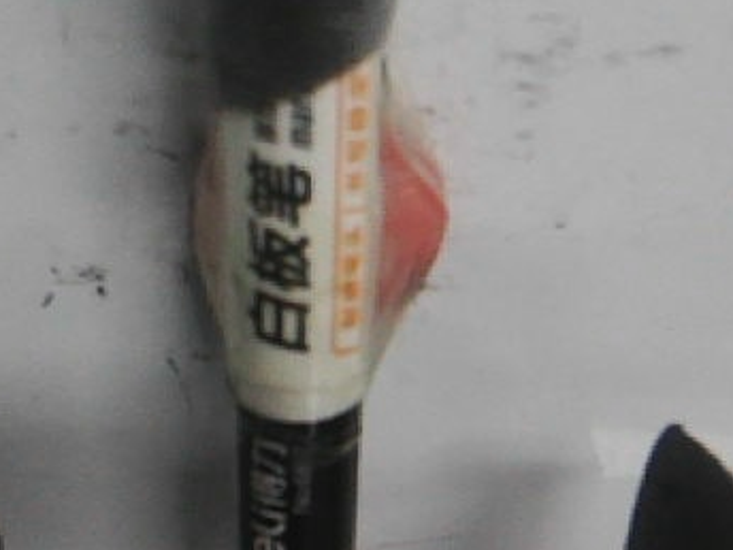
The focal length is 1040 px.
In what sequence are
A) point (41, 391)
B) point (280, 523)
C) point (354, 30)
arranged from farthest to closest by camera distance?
point (41, 391) > point (280, 523) > point (354, 30)

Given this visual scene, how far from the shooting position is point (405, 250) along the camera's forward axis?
119 millimetres

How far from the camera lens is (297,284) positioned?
0.343 feet

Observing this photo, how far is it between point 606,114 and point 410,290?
0.033 m

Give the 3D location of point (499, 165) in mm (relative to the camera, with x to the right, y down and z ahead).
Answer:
(17, -14, 131)

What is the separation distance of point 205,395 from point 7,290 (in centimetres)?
3.0

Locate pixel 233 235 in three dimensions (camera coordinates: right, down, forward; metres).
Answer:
(-0.014, -0.004, 0.106)

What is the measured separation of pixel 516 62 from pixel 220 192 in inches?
1.60

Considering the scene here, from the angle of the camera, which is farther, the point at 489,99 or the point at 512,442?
the point at 512,442

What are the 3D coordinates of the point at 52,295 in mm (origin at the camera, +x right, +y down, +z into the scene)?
(-41, 3, 135)

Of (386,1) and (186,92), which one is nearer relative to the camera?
(386,1)

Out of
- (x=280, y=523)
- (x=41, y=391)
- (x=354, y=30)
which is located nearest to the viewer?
(x=354, y=30)

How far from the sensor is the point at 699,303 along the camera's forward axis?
142 millimetres

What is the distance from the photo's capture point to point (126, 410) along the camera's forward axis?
0.144m

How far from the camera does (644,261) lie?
5.46 inches

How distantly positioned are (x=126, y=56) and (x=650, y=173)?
0.066 m

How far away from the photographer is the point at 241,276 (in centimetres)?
10.7

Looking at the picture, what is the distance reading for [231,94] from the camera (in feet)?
0.325

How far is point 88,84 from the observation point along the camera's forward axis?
123 mm

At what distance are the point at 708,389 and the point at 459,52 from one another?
61 millimetres

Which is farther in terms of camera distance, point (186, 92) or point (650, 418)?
point (650, 418)

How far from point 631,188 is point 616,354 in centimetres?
2.5

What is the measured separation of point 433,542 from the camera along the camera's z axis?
16.0 cm
